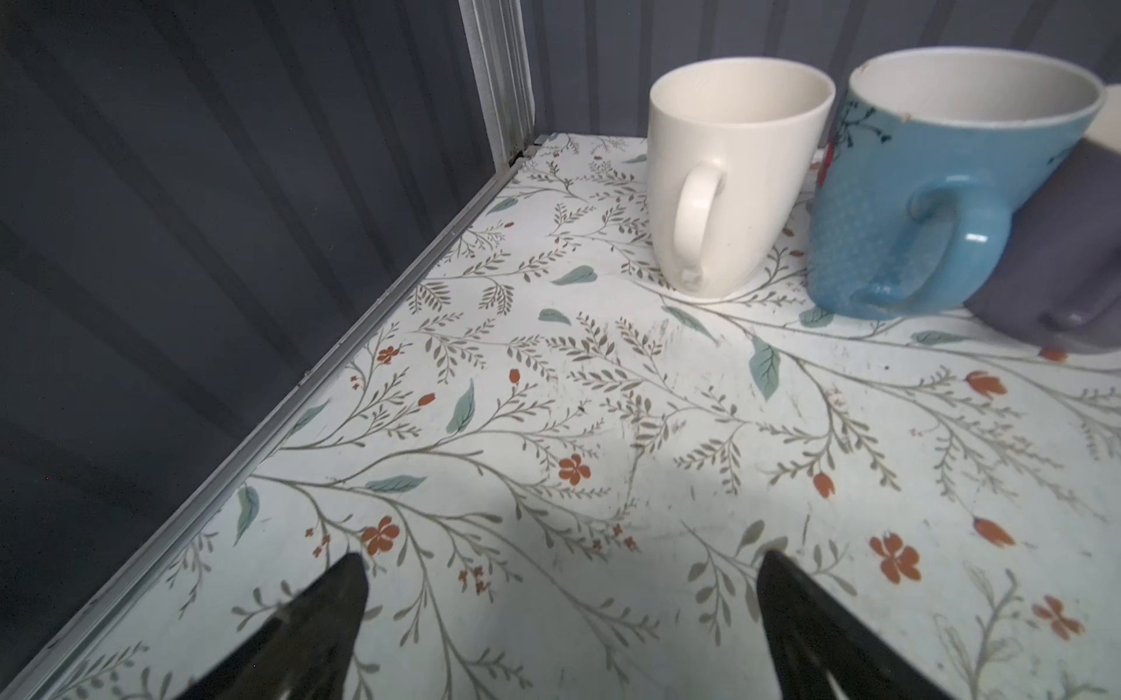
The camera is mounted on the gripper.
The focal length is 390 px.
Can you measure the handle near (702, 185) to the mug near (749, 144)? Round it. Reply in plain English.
The distance from the handle near (702, 185) to the mug near (749, 144) is 3 cm.
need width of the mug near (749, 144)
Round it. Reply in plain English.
A gripper closing on the mug near (749, 144) needs an opening of about 8 cm.
